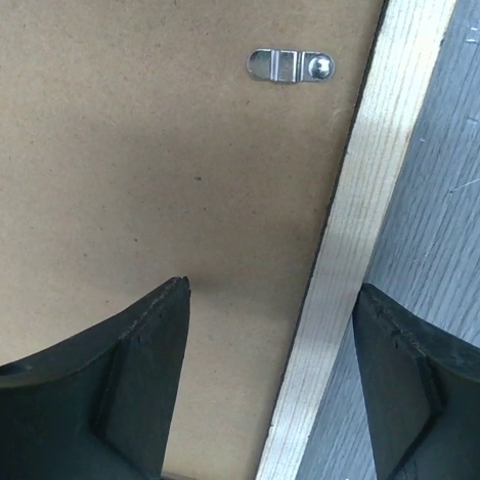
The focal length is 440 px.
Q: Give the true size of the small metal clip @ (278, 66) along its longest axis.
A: It measures roughly 2.5 cm.
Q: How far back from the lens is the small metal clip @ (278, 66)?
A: The small metal clip @ (278, 66) sits about 12.5 cm away.
